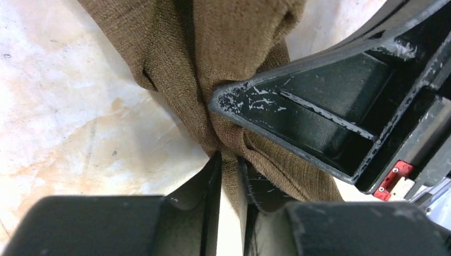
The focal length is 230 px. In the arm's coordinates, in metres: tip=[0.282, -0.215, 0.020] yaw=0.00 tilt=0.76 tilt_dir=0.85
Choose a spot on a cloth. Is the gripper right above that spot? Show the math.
Cloth: at (193, 45)
Going straight down, the gripper lands at: (229, 157)
Error right in the picture ≈ -0.021 m
Error up in the picture ≈ 0.069 m
Picture right, in the arm's axes = (cos(yaw), sin(yaw)) = (cos(0.00), sin(0.00)) = (1.000, 0.000)
Picture up, in the arm's axes = (-sin(yaw), cos(yaw)) = (0.000, 1.000)
Move = error right * picture right + error up * picture up = -0.021 * (1.000, 0.000) + 0.069 * (0.000, 1.000) = (-0.021, 0.069) m
New position = tip + move = (0.282, -0.215) + (-0.021, 0.069) = (0.261, -0.146) m
Length of the move = sqrt((-0.021)^2 + 0.069^2) = 0.072 m
Lined up (within 0.02 m)? 0.072 >= 0.02, so no
